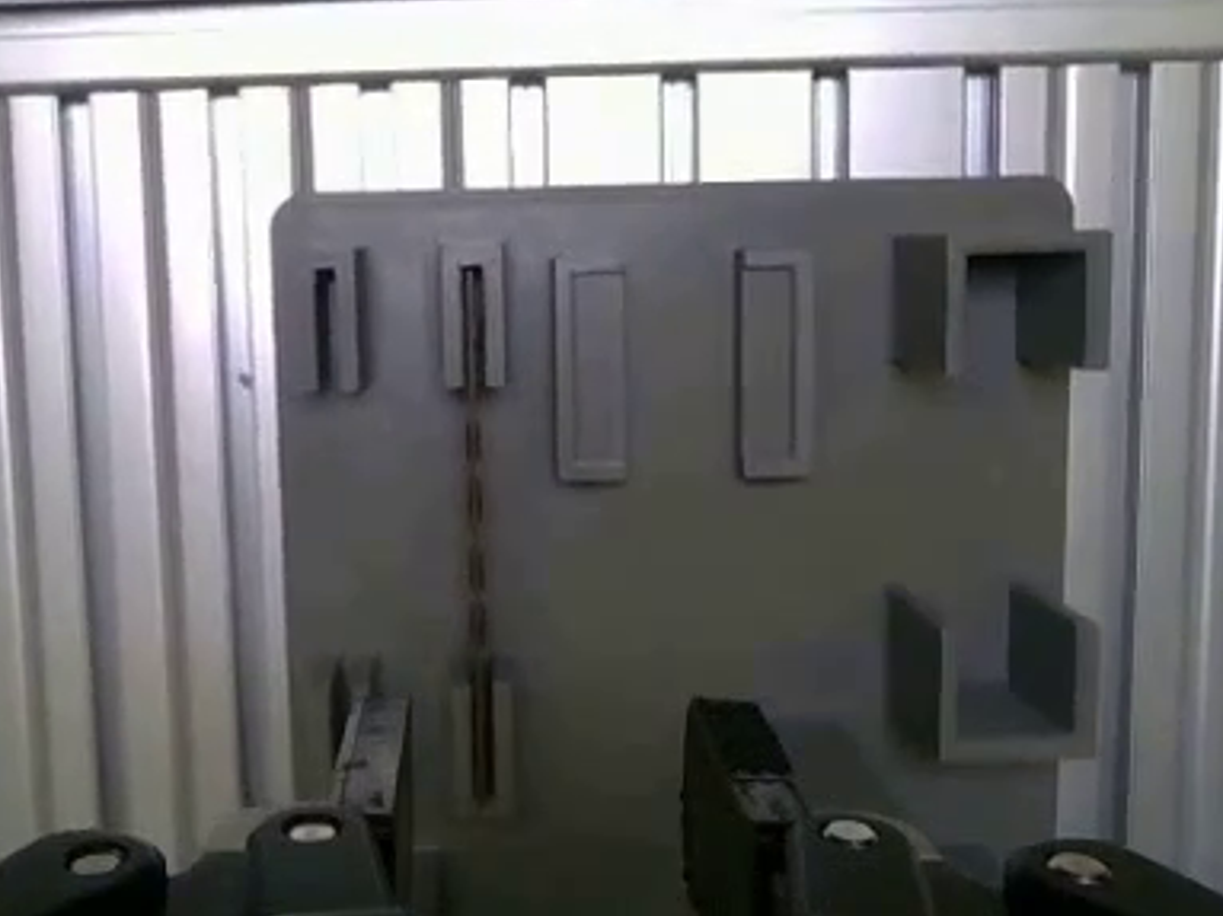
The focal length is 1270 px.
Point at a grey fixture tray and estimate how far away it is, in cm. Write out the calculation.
Location: (777, 400)
Endpoints: (288, 589), (1057, 567)
Size in pixels = sqrt((1057 - 288)^2 + (589 - 567)^2) = 769 px
True size: about 20.4 cm
Distance from the camera = focal length * true size / size in pixels = 1270 * 20.4 / 769 = 33.7 cm
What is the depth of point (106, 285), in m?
0.335
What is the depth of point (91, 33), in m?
0.329
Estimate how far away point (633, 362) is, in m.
0.326
